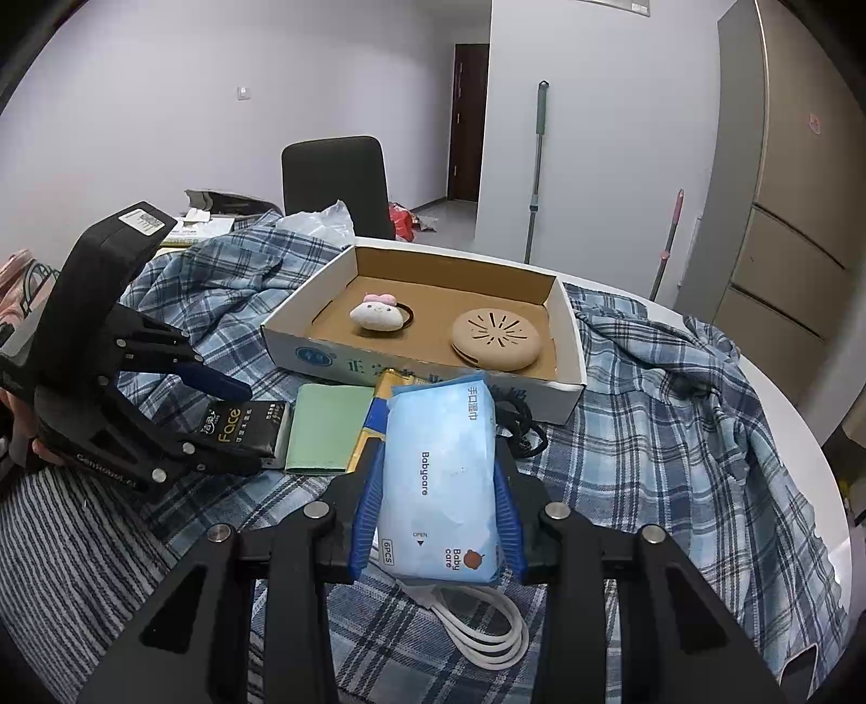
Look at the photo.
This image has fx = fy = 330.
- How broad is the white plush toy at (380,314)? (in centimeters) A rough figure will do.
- 5 cm, roughly.
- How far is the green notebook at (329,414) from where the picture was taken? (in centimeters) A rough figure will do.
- 21 cm.
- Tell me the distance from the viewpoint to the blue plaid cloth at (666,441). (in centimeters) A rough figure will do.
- It's roughly 22 cm from the lens.
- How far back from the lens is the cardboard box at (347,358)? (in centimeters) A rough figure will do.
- I'd say 23 cm.
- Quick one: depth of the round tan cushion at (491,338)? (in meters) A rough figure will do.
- It's roughly 0.28 m from the lens.
